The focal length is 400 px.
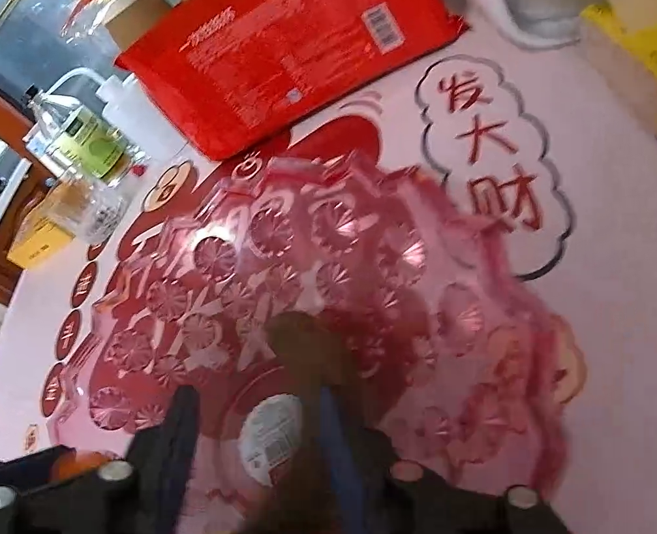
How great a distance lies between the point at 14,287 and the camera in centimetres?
106.4

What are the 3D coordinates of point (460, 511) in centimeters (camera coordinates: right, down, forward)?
(3.0, 4.9, 6.8)

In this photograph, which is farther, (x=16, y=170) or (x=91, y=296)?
(x=16, y=170)

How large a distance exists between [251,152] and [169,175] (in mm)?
129

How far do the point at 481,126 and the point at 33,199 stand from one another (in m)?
1.625

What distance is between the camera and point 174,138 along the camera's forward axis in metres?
0.453

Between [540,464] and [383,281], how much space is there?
0.118m

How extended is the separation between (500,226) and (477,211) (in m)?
0.018

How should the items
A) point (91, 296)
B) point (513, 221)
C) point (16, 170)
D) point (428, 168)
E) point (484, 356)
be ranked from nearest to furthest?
1. point (484, 356)
2. point (513, 221)
3. point (428, 168)
4. point (91, 296)
5. point (16, 170)

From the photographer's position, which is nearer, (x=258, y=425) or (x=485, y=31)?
(x=258, y=425)

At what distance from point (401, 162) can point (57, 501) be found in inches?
10.82

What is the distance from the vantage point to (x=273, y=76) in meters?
0.316

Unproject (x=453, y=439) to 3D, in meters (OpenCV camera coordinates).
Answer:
(0.056, 0.071, 0.154)

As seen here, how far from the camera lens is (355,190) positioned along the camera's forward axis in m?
0.193

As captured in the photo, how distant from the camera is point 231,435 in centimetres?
22.2

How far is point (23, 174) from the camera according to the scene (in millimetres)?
1222

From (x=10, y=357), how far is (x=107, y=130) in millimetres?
370

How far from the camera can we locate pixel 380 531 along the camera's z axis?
6.3 centimetres

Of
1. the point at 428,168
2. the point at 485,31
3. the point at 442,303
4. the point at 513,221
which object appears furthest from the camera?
the point at 485,31

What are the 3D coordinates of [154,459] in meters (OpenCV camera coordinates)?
(-0.038, 0.043, 0.076)

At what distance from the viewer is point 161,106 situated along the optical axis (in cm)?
33.0

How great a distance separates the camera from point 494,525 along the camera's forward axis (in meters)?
0.065

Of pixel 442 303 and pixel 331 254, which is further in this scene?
pixel 331 254
